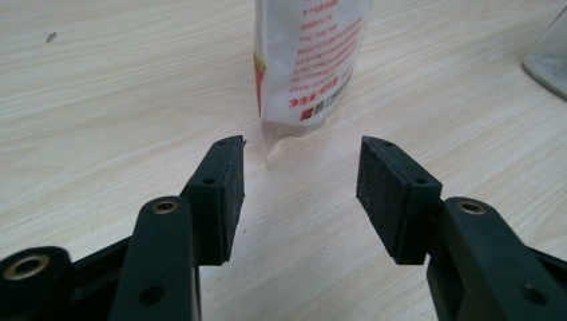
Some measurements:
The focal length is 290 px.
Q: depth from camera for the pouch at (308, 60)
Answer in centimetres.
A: 13.6cm
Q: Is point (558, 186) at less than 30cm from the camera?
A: yes
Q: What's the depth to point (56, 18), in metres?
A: 0.255m
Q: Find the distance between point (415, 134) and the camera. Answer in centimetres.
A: 20.0cm
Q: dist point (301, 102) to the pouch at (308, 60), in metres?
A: 0.026m
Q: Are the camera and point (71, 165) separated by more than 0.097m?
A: yes
